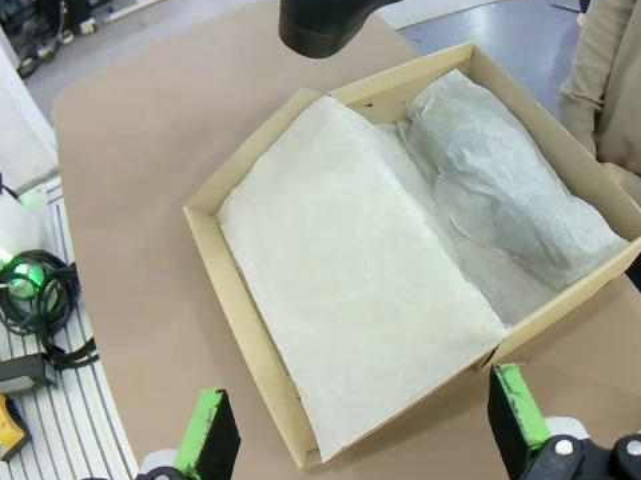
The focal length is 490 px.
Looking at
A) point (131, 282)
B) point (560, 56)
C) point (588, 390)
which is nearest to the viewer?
point (588, 390)

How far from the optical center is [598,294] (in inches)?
17.81

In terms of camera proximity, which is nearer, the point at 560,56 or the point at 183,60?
the point at 183,60

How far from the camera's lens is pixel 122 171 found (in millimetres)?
714

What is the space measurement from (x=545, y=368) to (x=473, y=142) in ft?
0.801

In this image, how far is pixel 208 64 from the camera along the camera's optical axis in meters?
0.794

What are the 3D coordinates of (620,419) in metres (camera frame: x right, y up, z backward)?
(0.287, -0.177, -0.388)

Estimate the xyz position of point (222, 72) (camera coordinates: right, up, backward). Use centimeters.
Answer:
(-16.7, 27.8, -77.2)

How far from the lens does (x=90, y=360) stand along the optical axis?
628 millimetres

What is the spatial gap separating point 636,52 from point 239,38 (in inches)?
25.25

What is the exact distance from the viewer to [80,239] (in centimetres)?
66.8

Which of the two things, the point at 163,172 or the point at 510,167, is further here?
the point at 163,172

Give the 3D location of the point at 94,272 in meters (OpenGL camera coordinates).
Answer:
(-0.314, -0.046, -0.628)

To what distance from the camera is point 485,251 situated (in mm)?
509

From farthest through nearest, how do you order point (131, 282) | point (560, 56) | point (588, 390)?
point (560, 56), point (131, 282), point (588, 390)

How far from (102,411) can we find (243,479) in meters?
0.253

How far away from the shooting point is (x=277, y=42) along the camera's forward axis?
30.67 inches

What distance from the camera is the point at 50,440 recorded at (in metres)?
0.569

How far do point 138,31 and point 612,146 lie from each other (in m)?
2.408

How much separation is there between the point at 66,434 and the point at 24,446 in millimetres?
82

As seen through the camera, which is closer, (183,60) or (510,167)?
(510,167)

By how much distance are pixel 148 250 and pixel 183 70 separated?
361mm

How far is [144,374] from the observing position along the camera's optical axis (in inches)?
21.17
